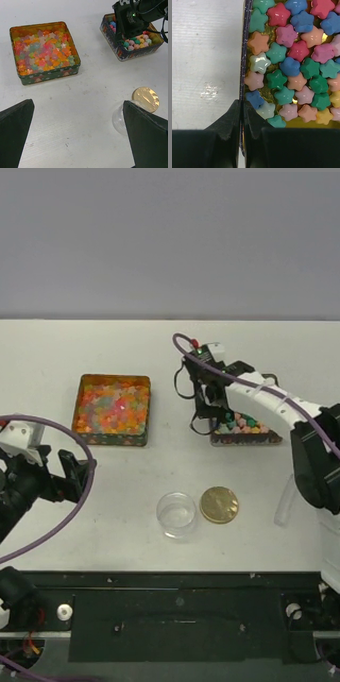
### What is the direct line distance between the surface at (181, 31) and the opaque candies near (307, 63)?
14.3 cm.

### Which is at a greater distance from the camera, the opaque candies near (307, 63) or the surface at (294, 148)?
The opaque candies near (307, 63).

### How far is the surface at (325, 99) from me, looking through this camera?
18.8 cm.

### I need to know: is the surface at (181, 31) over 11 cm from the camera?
Yes.

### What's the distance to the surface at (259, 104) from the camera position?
17.4 cm.

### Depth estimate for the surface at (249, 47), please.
15.9 cm.

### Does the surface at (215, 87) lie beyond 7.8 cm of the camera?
Yes.

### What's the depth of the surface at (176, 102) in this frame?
18.2 cm.

